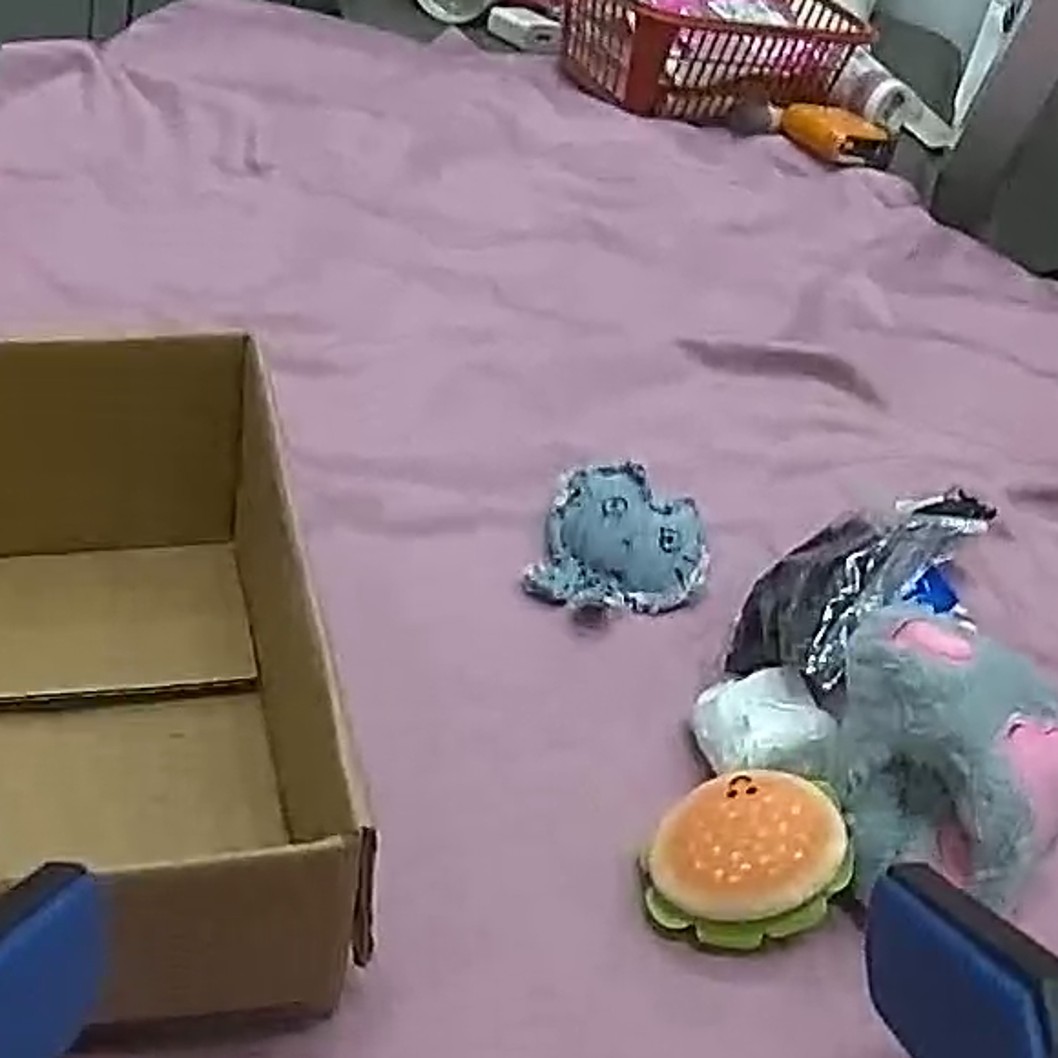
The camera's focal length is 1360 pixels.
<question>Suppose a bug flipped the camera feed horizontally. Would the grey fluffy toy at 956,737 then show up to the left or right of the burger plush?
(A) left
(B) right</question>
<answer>A</answer>
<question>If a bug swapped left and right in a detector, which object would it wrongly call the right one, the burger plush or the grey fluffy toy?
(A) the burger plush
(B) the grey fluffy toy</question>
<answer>A</answer>
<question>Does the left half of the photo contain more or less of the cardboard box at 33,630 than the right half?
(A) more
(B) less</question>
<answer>A</answer>
